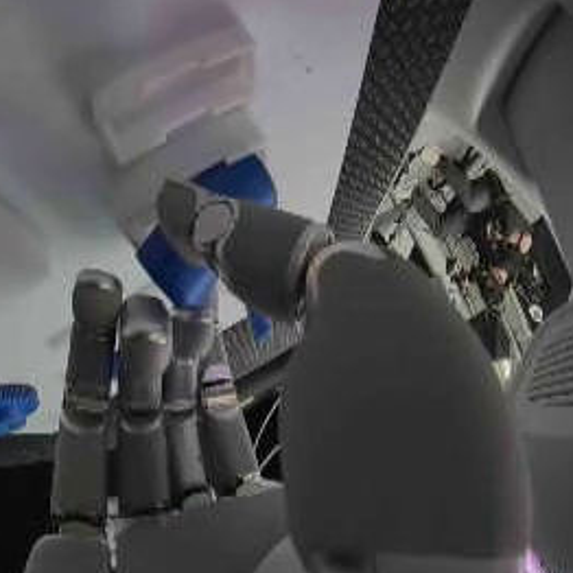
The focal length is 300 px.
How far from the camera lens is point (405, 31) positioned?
13.8 cm

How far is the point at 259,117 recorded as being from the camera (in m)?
0.131

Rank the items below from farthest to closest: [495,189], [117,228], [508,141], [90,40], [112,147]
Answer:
[495,189] → [508,141] → [117,228] → [112,147] → [90,40]

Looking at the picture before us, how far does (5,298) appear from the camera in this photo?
107 millimetres

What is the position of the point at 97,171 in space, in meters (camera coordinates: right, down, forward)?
(-0.075, -0.039, 0.100)

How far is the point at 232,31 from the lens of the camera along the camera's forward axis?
0.302ft

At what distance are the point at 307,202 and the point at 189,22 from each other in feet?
0.458

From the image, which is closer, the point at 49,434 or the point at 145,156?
the point at 145,156

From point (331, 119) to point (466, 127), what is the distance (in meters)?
0.220

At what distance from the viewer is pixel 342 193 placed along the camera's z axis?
241 millimetres

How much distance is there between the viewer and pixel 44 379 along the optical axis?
186 millimetres

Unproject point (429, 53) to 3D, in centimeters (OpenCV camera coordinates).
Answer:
(9.5, -12.4, 16.2)

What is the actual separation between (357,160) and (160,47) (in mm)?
162

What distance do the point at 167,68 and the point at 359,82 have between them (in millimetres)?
101

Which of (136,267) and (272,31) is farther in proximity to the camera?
(136,267)

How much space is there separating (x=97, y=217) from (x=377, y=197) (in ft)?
0.829

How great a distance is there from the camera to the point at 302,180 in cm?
18.8

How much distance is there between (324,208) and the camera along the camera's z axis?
23.3 centimetres

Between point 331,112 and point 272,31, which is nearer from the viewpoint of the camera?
point 272,31

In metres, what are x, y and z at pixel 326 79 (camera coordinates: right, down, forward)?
(0.021, -0.082, 0.133)

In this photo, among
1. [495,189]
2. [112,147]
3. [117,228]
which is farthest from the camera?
[495,189]

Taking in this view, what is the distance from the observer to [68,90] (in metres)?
0.071

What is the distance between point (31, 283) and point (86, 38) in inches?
4.03
